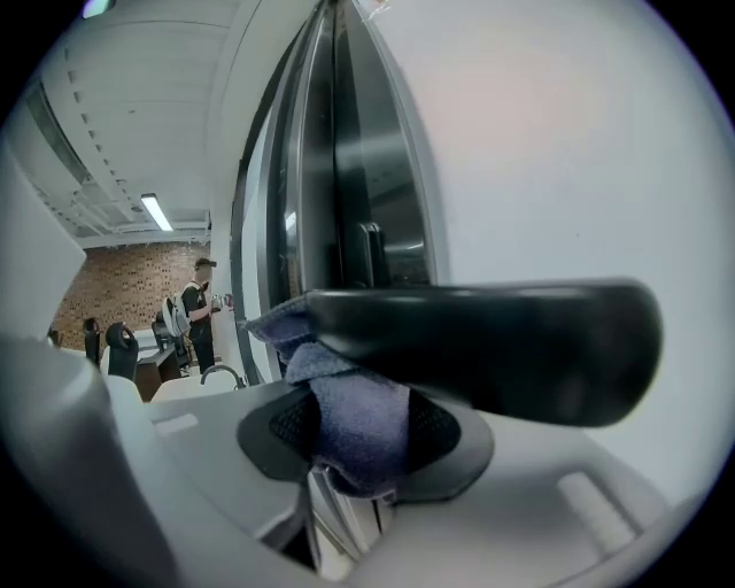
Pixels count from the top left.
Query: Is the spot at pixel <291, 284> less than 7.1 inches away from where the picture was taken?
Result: Yes
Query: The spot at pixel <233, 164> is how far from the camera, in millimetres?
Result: Depth: 1368 millimetres.
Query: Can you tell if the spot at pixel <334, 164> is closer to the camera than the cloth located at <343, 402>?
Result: No
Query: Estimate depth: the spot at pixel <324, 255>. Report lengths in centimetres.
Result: The camera is 12.7 centimetres from the spot at pixel <324, 255>.
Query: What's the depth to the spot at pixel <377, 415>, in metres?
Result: 0.071 metres from the camera.
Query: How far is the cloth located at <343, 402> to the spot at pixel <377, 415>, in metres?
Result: Roughly 0.017 metres.
